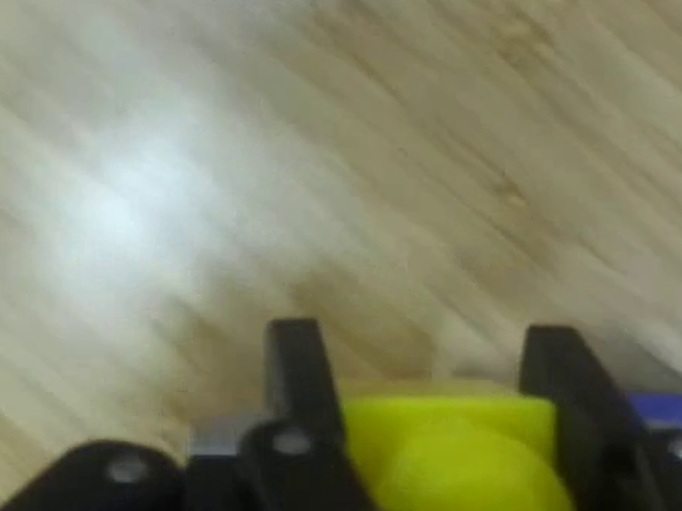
> How far is the table at column 115, row 44 located from the yellow block at column 479, row 504? Answer in centimeters. A rough figure will do. Use a full sentence.
Going straight from the table at column 115, row 44 to the yellow block at column 479, row 504 covers 11 cm.
> How far is the surface at column 102, row 382 located from the surface at column 301, row 507? Answer in centimeters. A rough figure will do. Use a full sentence.
Going straight from the surface at column 102, row 382 to the surface at column 301, row 507 covers 11 cm.
> How far is the surface at column 223, row 443 located from the surface at column 270, row 107? Answer in centimeters. A rough figure will do. Use a full sentence.
Going straight from the surface at column 223, row 443 to the surface at column 270, row 107 covers 8 cm.
> How far is the surface at column 112, row 388 located from the surface at column 208, row 397? Answer in centimeters. A rough figure will do. Use a full sentence.
Going straight from the surface at column 112, row 388 to the surface at column 208, row 397 covers 2 cm.
> Depth reading at the yellow block at column 479, row 504? Answer in centimeters. A rough figure will do. Use a full sentence.
Along the camera's viewing axis, the yellow block at column 479, row 504 is 14 cm out.
